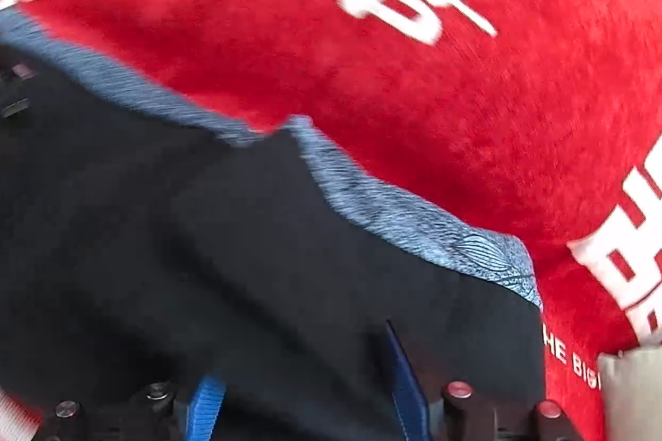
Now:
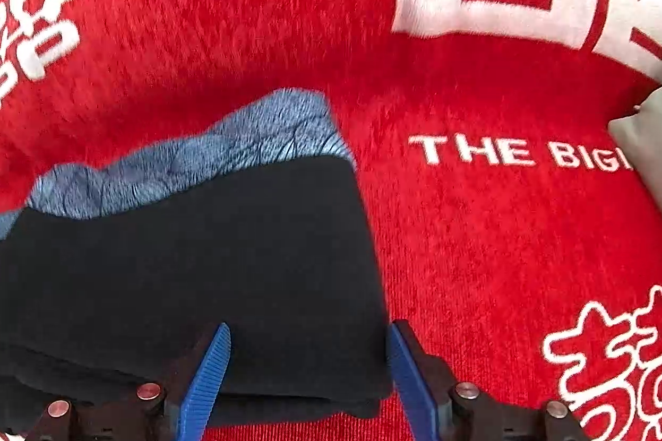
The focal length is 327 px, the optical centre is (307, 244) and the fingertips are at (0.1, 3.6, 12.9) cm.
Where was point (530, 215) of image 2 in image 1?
[559, 394]
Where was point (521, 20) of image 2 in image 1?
[613, 279]
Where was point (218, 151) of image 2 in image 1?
[501, 266]
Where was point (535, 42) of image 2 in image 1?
[607, 293]
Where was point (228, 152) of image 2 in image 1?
[507, 271]
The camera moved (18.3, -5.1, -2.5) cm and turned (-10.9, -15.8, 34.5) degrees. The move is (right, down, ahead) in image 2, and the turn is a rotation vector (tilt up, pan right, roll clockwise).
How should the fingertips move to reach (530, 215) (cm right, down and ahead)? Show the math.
Same point in image 1: (559, 394)
Lens distortion: too large to triangulate
Depth ≈ 17.4 cm
Right of the camera ≈ 14.3 cm
Down from the camera ≈ -1.9 cm
Offset = (right, down, depth) - fingertips = (14.3, -1.9, 17.4) - (0.1, 3.6, 12.9) = (14.2, -5.5, 4.5) cm
If I closed now, would that point be between the fingertips? no
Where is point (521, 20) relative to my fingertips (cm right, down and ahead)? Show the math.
Same point in image 1: (613, 279)
Lens distortion: too large to triangulate
Depth ≈ 14.7 cm
Right of the camera ≈ 14.6 cm
Down from the camera ≈ -15.4 cm
Offset = (right, down, depth) - fingertips = (14.6, -15.4, 14.7) - (0.1, 3.6, 12.9) = (14.5, -19.0, 1.8) cm
If I closed now, would that point be between the fingertips? no
